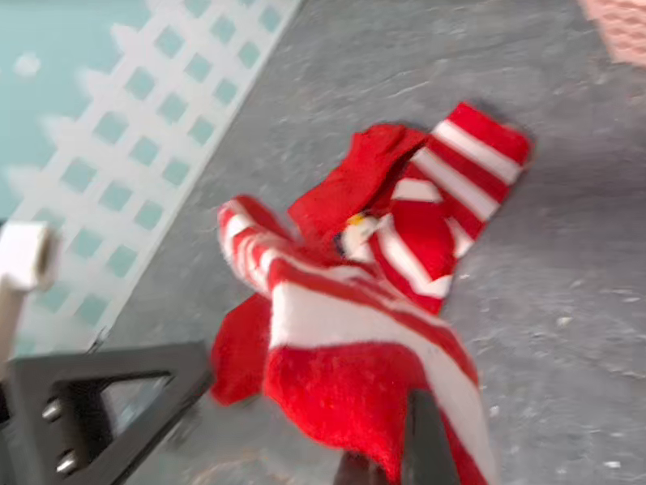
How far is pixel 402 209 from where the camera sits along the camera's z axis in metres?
0.416

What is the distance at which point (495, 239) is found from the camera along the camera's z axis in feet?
1.298

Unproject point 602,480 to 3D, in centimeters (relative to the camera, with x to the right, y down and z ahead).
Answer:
(15.3, 11.8, 30.3)

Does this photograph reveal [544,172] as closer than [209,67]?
Yes

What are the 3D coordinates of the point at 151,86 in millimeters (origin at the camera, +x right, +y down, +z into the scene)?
(-210, -183, 683)

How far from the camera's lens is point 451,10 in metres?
0.521

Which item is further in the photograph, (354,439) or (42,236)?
(42,236)

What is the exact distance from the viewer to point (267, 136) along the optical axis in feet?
2.031

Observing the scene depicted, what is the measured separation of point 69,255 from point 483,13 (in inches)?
20.82

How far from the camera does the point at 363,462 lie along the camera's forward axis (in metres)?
0.090

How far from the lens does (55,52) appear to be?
0.607 m

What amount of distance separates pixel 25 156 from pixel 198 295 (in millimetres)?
240

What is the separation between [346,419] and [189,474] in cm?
43.4

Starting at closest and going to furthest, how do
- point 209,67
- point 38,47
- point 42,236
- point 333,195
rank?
1. point 42,236
2. point 333,195
3. point 38,47
4. point 209,67

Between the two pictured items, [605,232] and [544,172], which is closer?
[605,232]

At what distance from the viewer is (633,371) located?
1.018 ft

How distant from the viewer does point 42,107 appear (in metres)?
0.615

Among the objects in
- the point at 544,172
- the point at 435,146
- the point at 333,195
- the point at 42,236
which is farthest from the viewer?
the point at 333,195

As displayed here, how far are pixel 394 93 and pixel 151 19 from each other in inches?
13.10

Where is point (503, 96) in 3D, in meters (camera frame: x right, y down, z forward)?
(0.155, -0.117, 0.440)

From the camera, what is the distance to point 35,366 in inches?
10.41

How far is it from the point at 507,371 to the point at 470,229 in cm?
10.0

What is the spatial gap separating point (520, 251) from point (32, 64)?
0.531 metres
